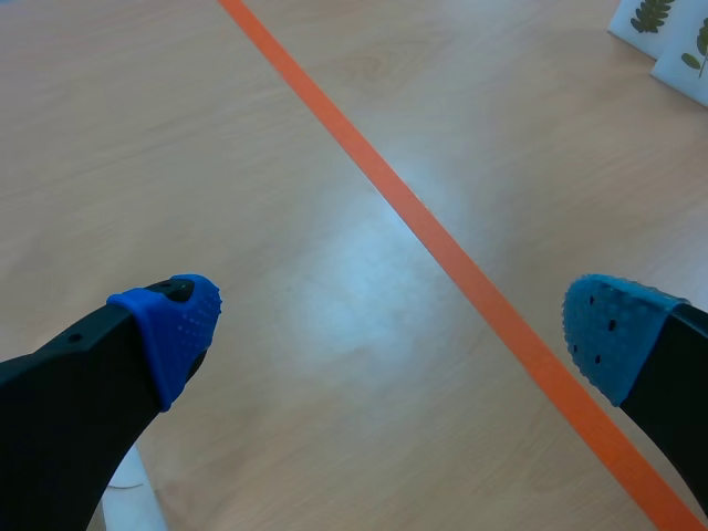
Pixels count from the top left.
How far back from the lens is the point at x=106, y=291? 10.6 inches.
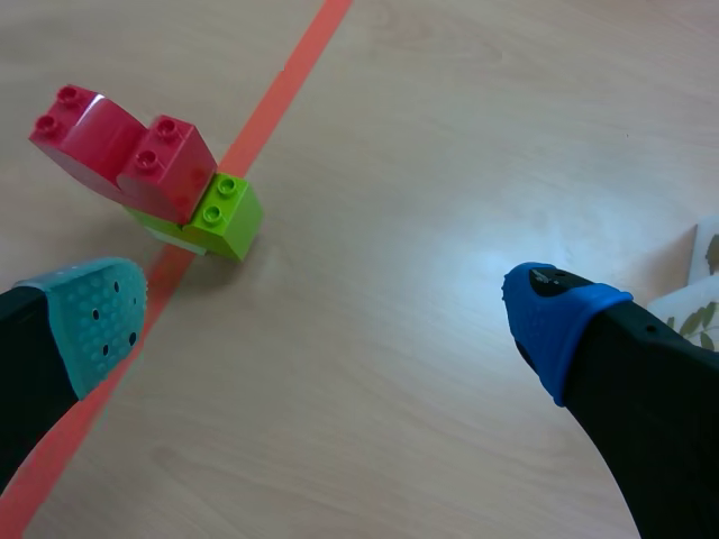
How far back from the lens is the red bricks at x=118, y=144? 7.7 inches.
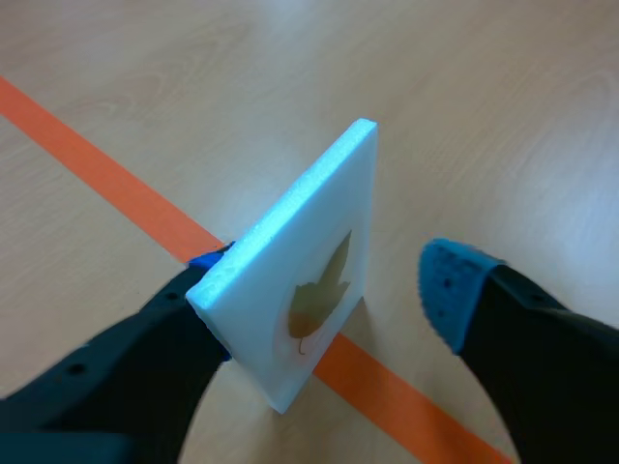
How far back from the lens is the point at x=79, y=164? 8.1 inches.
